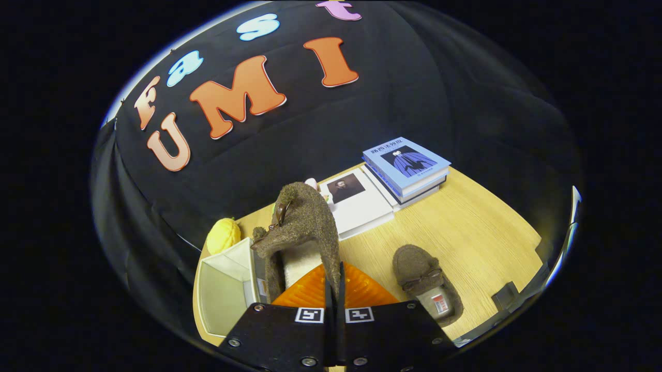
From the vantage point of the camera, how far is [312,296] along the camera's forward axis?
0.09 metres

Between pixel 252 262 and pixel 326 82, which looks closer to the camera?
pixel 252 262

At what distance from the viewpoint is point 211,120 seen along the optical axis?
1.668 feet

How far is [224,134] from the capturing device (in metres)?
0.57

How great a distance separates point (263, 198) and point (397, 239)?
66.2 cm

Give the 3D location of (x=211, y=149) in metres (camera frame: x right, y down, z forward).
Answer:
(-0.550, -0.222, 0.585)

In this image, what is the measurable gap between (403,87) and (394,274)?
2.726 ft

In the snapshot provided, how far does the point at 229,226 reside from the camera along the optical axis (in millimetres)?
544

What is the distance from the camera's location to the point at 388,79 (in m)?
0.56

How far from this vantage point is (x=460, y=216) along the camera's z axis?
33.8 centimetres

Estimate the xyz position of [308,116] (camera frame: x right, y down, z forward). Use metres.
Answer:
(-0.109, -0.355, 0.615)

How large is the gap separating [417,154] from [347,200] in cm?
26.3

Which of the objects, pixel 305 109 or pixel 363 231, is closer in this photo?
pixel 363 231

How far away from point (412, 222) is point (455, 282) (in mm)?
210

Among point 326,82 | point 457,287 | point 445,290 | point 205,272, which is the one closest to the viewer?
point 445,290

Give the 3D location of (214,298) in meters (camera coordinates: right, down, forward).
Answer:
(-0.293, 0.293, 0.246)

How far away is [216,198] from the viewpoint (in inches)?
28.56

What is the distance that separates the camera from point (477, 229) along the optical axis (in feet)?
0.94

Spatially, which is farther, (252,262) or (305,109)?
(305,109)

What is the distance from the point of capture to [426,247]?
319mm

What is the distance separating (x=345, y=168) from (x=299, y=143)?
0.25 m

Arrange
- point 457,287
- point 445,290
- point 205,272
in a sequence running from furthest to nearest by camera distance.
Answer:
1. point 205,272
2. point 457,287
3. point 445,290

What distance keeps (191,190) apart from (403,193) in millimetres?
963
